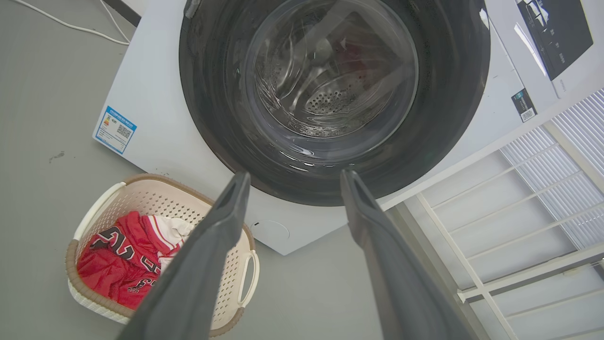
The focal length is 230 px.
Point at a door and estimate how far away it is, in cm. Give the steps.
Position in the image: (212, 94)
Edges: (186, 103), (479, 103)
Apparent size = 479 - 186 = 293 px
Actual size ≈ 49.5 cm
Depth = focal length × actual size / apparent size = 230 × 49.5 / 293 = 38.9 cm
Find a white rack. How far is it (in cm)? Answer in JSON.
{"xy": [519, 198], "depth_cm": 149.9}
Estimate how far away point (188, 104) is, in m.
0.423
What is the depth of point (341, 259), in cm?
98.9
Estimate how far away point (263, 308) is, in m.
0.624
